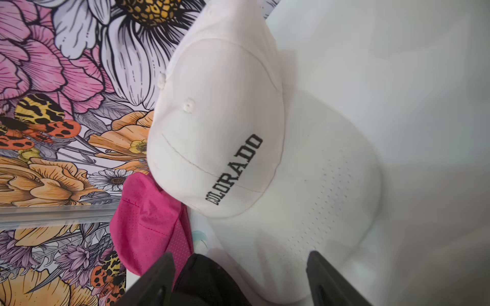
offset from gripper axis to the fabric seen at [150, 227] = Left: 13 cm, down: 11 cm
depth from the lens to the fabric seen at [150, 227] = 25 cm
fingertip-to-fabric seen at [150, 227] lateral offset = Left: 13 cm
